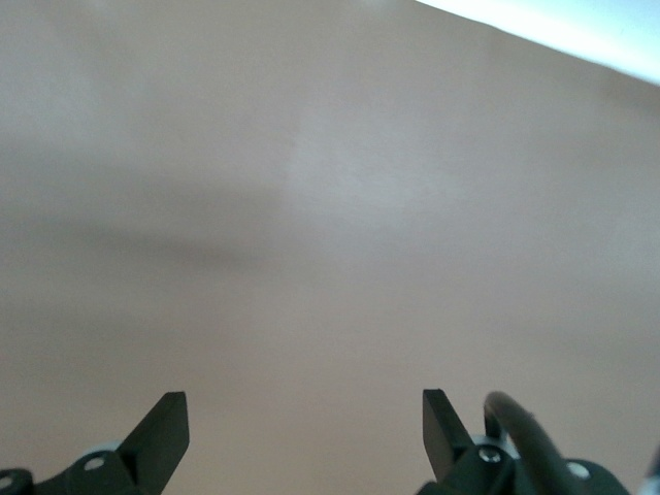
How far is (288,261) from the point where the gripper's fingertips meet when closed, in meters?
0.433

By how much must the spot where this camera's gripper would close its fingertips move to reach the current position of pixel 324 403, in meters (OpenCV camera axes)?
(-0.002, 0.186, 0.470)

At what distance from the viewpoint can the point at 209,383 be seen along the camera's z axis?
2.001 feet

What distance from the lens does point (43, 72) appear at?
20.46 inches

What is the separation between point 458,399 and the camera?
2.151ft

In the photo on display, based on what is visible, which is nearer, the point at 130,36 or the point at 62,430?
the point at 130,36

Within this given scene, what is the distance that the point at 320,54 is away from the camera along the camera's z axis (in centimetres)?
54.9

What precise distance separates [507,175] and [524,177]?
0.027 metres

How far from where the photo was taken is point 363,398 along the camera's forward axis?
2.096 ft

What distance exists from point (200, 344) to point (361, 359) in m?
0.247

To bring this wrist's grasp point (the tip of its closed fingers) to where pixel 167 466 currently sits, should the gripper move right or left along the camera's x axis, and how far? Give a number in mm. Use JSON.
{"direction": "left", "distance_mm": 43}

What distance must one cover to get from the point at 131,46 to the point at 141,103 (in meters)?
0.073

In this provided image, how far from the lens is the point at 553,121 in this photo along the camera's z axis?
596 mm

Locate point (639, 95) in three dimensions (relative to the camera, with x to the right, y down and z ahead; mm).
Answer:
(467, -234, 602)

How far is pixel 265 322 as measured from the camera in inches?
23.75

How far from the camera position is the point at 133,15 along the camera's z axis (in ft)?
1.705

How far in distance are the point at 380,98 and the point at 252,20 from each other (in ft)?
0.664

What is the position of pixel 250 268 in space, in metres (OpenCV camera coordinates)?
(-0.121, 0.029, 0.588)

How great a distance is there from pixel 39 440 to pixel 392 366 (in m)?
0.548

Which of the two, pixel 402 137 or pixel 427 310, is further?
pixel 427 310

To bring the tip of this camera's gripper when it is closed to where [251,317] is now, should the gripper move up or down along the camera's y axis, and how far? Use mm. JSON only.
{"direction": "down", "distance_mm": 42}

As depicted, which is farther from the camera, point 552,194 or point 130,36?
point 552,194

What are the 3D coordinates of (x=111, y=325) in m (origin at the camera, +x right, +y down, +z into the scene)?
(-0.323, 0.112, 0.580)

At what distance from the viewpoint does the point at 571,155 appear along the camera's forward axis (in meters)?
0.607

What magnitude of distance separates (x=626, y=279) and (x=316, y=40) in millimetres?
617
